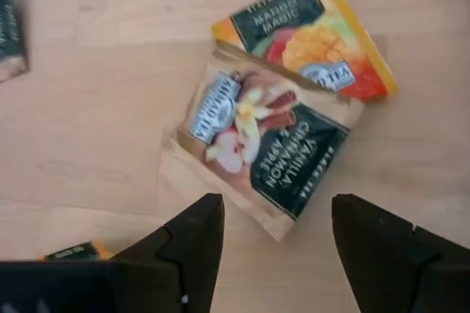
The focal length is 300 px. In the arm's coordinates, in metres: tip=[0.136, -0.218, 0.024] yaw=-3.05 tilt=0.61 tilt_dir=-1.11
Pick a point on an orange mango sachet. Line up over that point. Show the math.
Orange mango sachet: pixel (307, 38)
Where the gripper would land: (281, 201)
Error right in the picture ≈ 0.013 m
Error up in the picture ≈ 0.073 m
Picture right, in the arm's axes = (cos(yaw), sin(yaw)) = (cos(-3.05), sin(-3.05)) = (-0.996, -0.091)
Picture up, in the arm's axes = (-sin(yaw), cos(yaw)) = (0.091, -0.996)
Move = error right · picture right + error up · picture up = 0.013 · (-0.996, -0.091) + 0.073 · (0.091, -0.996) = (-0.006, -0.074) m
Goal = tip + move = (0.136, -0.218) + (-0.006, -0.074) = (0.130, -0.292) m
Length of the move = √((-0.006)² + (-0.074)²) = 0.074 m
Lined up before moving (within 0.02 m)? 0.074 ≥ 0.02, so no
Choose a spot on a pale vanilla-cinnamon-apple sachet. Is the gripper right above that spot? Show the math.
Pale vanilla-cinnamon-apple sachet: pixel (262, 152)
Where the gripper would land: (281, 201)
Error right in the picture ≈ -0.008 m
Error up in the picture ≈ 0.021 m
Picture right, in the arm's axes = (cos(yaw), sin(yaw)) = (cos(-3.05), sin(-3.05)) = (-0.996, -0.091)
Picture up, in the arm's axes = (-sin(yaw), cos(yaw)) = (0.091, -0.996)
Move = error right · picture right + error up · picture up = -0.008 · (-0.996, -0.091) + 0.021 · (0.091, -0.996) = (0.010, -0.020) m
Goal = tip + move = (0.136, -0.218) + (0.010, -0.020) = (0.146, -0.238) m
Length of the move = √(0.010² + (-0.020)²) = 0.022 m
Lined up (within 0.02 m)? 0.022 ≥ 0.02, so no
